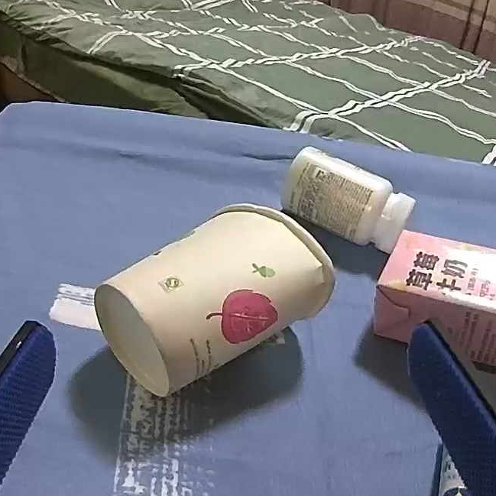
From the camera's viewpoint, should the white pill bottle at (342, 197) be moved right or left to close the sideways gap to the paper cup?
Left
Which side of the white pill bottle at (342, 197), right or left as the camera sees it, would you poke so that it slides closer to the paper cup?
Right
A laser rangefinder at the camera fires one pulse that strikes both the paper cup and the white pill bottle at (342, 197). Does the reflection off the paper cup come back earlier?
Yes
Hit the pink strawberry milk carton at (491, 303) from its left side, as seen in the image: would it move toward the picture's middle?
No
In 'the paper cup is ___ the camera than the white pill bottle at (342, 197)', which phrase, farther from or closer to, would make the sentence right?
Closer to
